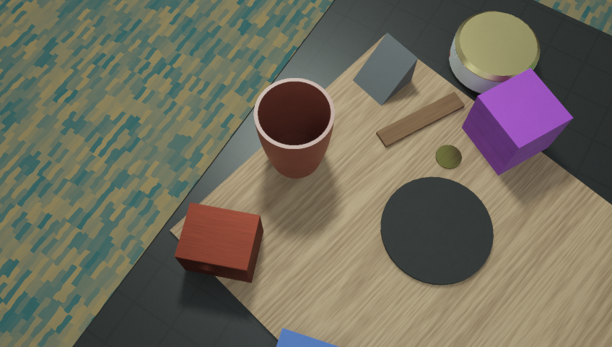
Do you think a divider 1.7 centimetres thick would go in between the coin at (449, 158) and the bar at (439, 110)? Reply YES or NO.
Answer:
YES
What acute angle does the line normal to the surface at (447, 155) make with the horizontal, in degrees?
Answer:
90
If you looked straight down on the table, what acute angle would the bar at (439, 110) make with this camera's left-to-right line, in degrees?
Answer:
29
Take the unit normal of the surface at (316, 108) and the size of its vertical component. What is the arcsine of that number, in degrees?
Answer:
5
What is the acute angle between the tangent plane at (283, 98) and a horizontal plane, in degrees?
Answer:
86
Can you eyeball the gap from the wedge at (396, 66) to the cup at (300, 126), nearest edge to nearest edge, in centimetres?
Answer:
7.4
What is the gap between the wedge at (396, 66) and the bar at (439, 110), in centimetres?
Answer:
2.4
